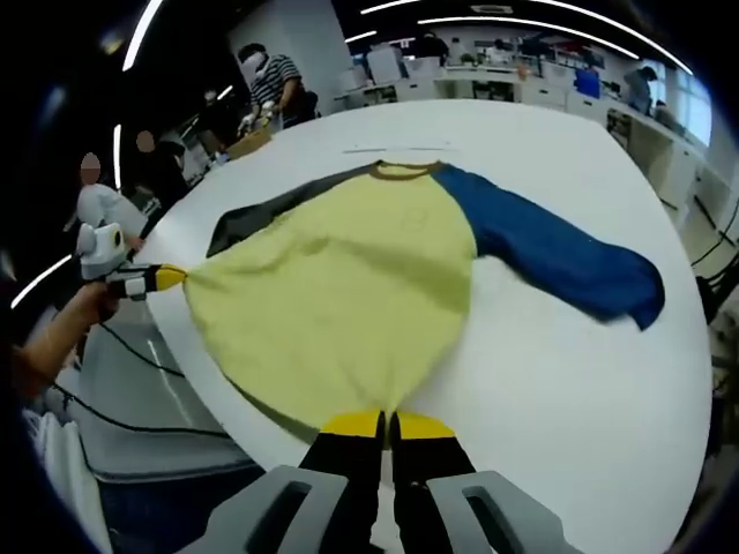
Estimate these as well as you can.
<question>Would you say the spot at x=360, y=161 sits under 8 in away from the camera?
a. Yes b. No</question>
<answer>b.</answer>
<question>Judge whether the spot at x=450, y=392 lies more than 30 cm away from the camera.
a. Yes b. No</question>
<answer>b.</answer>
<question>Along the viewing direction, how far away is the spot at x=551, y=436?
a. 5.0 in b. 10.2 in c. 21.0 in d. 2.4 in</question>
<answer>a.</answer>
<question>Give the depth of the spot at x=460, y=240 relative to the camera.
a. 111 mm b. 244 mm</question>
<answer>b.</answer>
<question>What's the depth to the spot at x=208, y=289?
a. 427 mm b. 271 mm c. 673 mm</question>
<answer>b.</answer>
